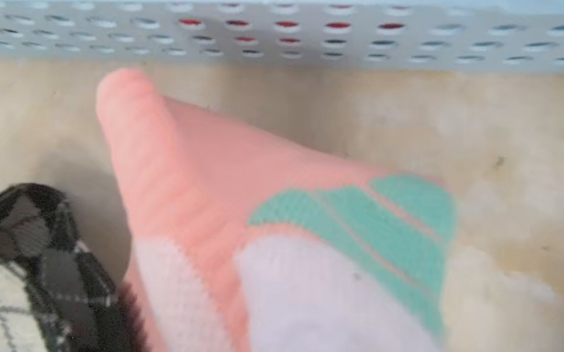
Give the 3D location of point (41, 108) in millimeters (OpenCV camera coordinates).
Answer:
(-107, -28, 190)

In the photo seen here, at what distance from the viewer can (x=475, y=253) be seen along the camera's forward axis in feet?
0.595

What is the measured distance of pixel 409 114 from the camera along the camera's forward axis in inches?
7.25

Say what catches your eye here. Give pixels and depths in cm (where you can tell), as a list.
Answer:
- argyle sock (10, 331): 14.1 cm
- pink sock (180, 174)

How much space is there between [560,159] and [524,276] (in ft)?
0.135

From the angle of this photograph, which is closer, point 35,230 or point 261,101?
point 35,230

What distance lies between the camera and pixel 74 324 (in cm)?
14.9

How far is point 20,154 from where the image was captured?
0.190 m

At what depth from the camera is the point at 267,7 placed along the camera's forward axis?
119mm

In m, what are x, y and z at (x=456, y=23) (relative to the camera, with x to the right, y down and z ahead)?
(0.042, -0.035, 0.118)

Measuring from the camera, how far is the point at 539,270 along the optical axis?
18.0 cm

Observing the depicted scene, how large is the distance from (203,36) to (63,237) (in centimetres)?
8.5

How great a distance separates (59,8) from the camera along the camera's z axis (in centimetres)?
12.4

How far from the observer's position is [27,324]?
141 millimetres

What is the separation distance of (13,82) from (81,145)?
45 millimetres

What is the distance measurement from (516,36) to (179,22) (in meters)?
0.091
